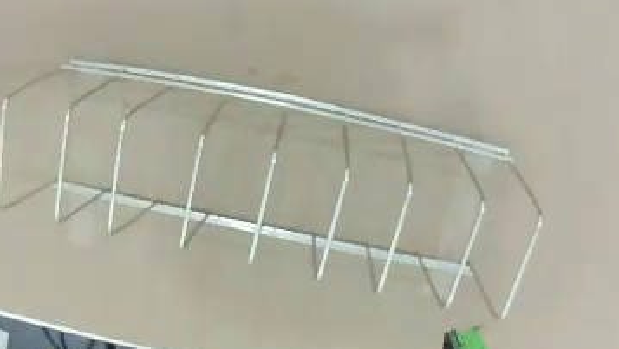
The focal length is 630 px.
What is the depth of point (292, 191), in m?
0.422
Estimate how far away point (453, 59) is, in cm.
38.3
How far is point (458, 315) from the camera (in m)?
0.432
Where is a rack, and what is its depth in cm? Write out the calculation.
Pixel: (351, 143)
Endpoints: (250, 263), (287, 94)
Size in pixels = sqrt((287 - 250)^2 + (263 - 94)^2) = 173 px
Real size: about 11.8 cm
Depth = focal length * real size / size in pixels = 630 * 11.8 / 173 = 43.0 cm
